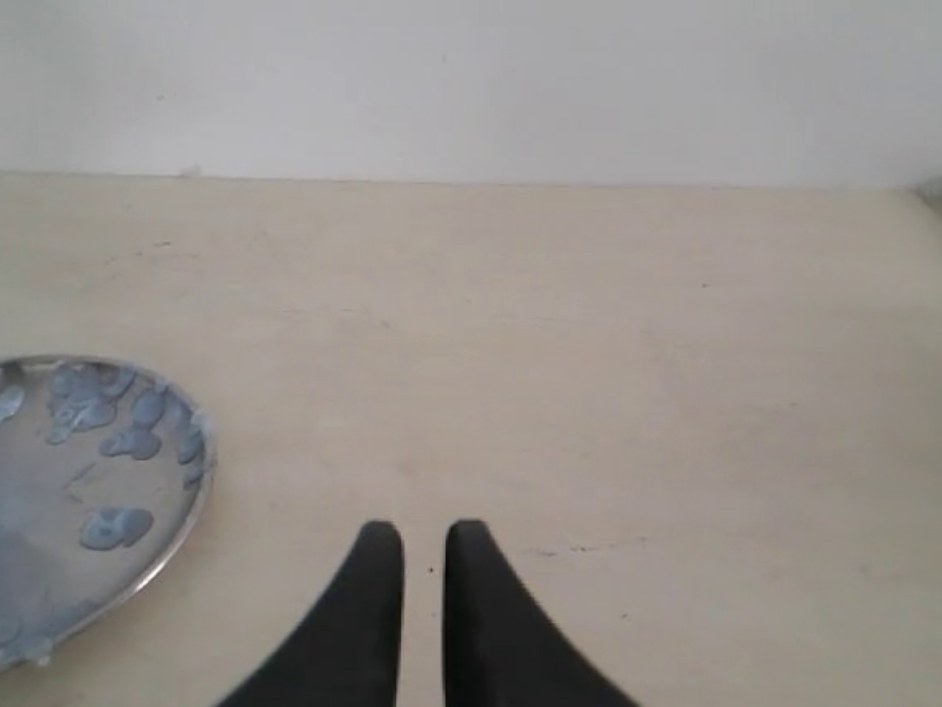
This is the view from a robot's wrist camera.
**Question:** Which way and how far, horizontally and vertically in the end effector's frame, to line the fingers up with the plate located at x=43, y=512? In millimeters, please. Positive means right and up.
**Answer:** (-173, -120)

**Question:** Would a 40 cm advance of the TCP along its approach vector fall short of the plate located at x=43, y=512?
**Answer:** No

